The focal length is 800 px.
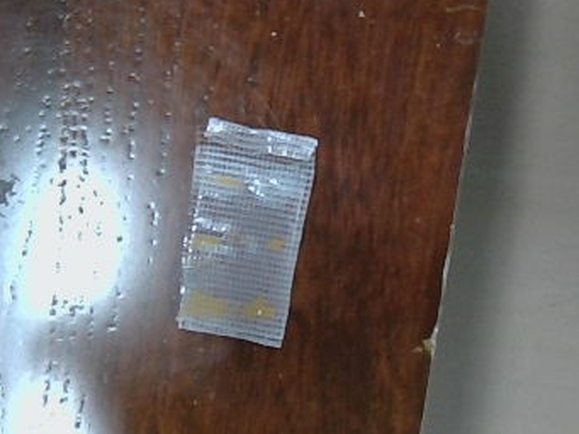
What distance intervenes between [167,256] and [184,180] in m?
0.02

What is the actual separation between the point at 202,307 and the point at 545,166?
0.826 ft

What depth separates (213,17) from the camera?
0.23 m

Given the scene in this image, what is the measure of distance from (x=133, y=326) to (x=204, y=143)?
0.194 feet

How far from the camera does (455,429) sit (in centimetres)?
44.4

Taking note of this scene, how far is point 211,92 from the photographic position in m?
0.23

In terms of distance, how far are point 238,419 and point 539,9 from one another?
0.915ft

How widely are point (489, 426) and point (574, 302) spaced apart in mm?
84

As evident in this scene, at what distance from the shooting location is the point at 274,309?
9.29 inches

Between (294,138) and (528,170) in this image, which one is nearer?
(294,138)

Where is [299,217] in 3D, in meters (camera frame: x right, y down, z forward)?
(0.003, 0.000, 0.232)

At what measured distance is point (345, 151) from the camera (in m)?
0.23

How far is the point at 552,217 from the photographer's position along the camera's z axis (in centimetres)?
42.6

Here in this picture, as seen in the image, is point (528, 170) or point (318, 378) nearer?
point (318, 378)

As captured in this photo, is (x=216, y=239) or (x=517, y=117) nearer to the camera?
(x=216, y=239)

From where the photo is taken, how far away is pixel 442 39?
225mm

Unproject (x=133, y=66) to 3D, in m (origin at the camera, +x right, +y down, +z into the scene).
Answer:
(-0.044, -0.043, 0.228)

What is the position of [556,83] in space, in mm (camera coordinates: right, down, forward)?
(139, -69, 416)

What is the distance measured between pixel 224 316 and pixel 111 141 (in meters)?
0.06

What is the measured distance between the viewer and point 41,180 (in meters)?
0.23

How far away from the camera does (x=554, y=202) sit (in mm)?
424
